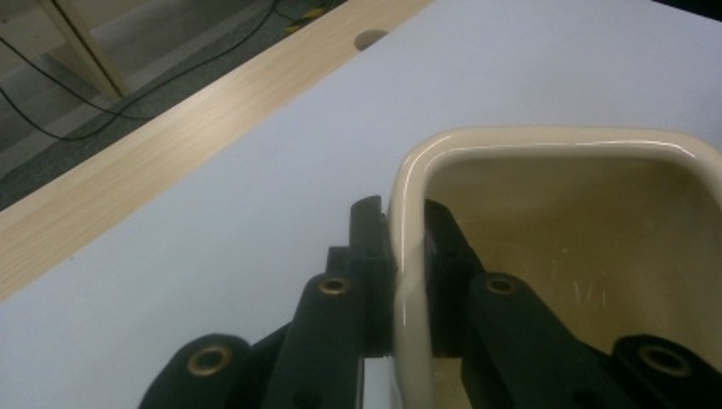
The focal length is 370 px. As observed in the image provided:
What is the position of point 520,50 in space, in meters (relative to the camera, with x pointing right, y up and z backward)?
(0.166, 0.160, -0.381)

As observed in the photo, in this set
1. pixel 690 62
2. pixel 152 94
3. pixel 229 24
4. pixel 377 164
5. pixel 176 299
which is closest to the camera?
pixel 176 299

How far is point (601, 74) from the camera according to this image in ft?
1.184

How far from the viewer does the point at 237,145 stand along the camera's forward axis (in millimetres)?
308

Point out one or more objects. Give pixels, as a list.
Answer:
- cup [545, 256]

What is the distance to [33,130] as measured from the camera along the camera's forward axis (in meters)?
1.224

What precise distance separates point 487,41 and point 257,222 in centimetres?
30.5

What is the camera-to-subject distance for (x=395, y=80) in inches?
13.91

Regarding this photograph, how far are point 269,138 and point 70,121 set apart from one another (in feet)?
4.343

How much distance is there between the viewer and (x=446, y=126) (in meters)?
0.321

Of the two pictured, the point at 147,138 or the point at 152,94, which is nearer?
the point at 147,138

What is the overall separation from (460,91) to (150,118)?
4.048 feet

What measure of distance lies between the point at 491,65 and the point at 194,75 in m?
1.303

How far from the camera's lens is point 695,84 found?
35.2cm

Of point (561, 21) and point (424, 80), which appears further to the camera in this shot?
point (561, 21)

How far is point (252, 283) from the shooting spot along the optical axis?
9.59 inches

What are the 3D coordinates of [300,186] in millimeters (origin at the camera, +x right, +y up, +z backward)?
(-46, 13, -286)

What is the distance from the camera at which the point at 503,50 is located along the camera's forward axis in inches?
14.98
